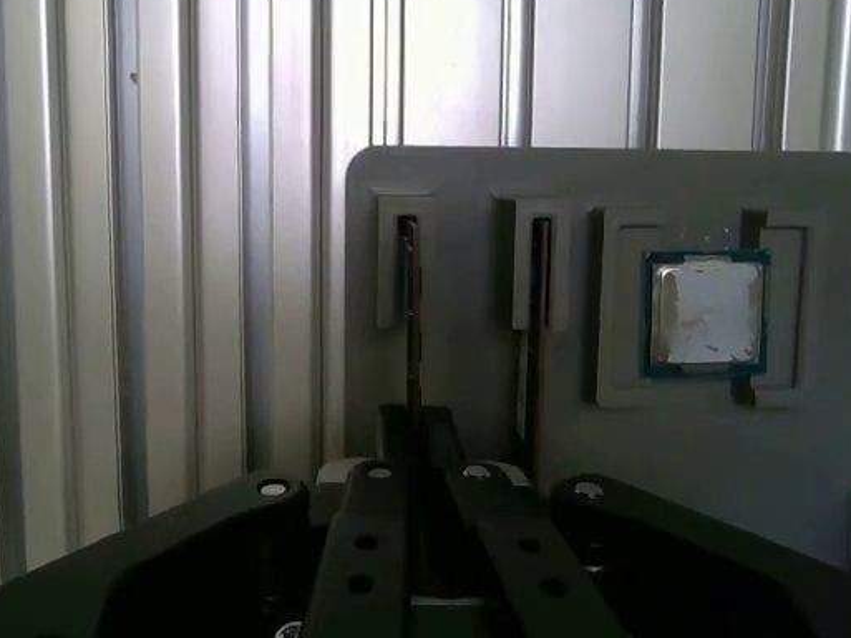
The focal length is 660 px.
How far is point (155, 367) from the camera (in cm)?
20.3
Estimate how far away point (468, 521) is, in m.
0.099
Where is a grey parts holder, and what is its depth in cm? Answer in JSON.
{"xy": [768, 451], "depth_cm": 20.0}
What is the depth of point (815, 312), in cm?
18.7
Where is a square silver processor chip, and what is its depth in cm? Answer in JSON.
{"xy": [705, 297], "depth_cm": 18.3}
